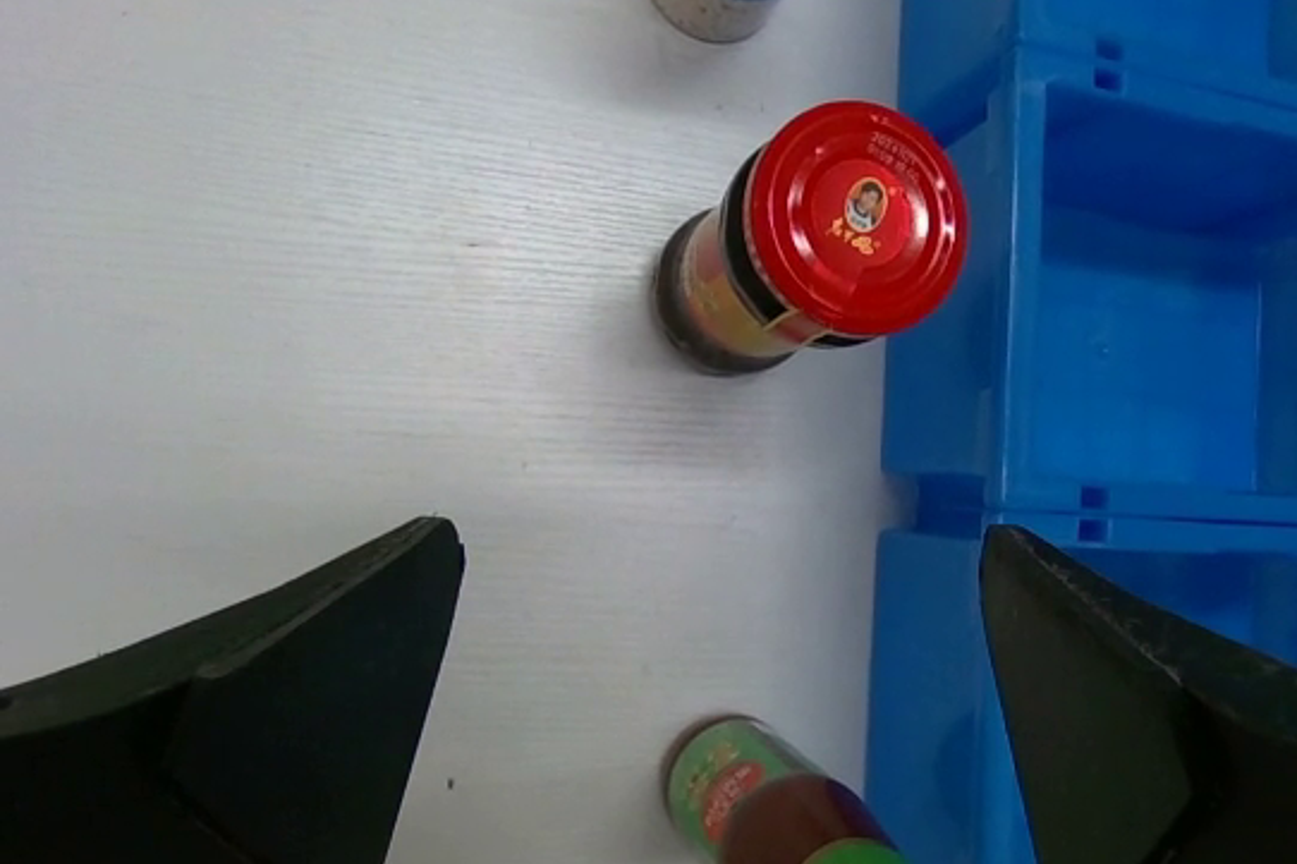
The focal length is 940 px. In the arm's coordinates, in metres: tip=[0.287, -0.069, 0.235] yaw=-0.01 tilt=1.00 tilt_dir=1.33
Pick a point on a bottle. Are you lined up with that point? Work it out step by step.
Bottle: at (800, 858)
Spot straight below the gripper: (536, 521)
Error right in the picture: about 0.058 m
Error up in the picture: about -0.090 m
Picture right, in the arm's axes = (cos(yaw), sin(yaw)) = (cos(-0.01), sin(-0.01)) = (1.000, -0.010)
Picture up, in the arm's axes = (-sin(yaw), cos(yaw)) = (0.010, 1.000)
Move = error right * picture right + error up * picture up = 0.058 * (1.000, -0.010) + (-0.090) * (0.010, 1.000) = (0.057, -0.091) m
New position = tip + move = (0.287, -0.069) + (0.057, -0.091) = (0.344, -0.160) m
Distance to move = sqrt(0.057^2 + (-0.091)^2) = 0.107 m
Lined up (within 0.02 m)? 0.107 >= 0.02, so no
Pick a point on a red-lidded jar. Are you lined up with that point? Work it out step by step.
Red-lidded jar: at (831, 247)
Spot straight below the gripper: (536, 521)
Error right in the picture: about 0.060 m
Error up in the picture: about 0.077 m
Picture right, in the arm's axes = (cos(yaw), sin(yaw)) = (cos(-0.01), sin(-0.01)) = (1.000, -0.010)
Picture up, in the arm's axes = (-sin(yaw), cos(yaw)) = (0.010, 1.000)
Move = error right * picture right + error up * picture up = 0.060 * (1.000, -0.010) + 0.077 * (0.010, 1.000) = (0.061, 0.076) m
New position = tip + move = (0.287, -0.069) + (0.061, 0.076) = (0.348, 0.007) m
Distance to move = sqrt(0.061^2 + 0.076^2) = 0.097 m
Lined up (within 0.02 m)? 0.097 >= 0.02, so no
